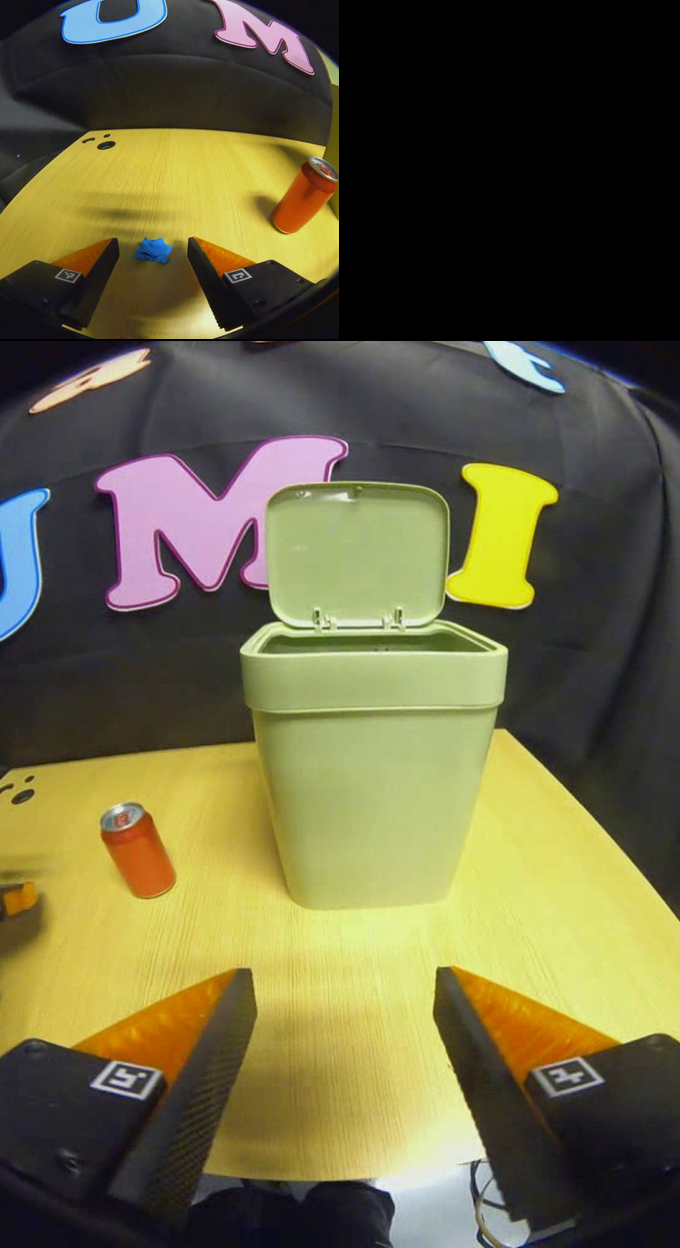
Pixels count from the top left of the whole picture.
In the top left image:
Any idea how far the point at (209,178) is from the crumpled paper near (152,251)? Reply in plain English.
Somewhere around 0.172 meters.
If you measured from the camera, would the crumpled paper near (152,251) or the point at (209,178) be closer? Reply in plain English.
The crumpled paper near (152,251) is in front.
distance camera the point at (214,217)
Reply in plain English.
The point at (214,217) sits about 0.192 meters away.
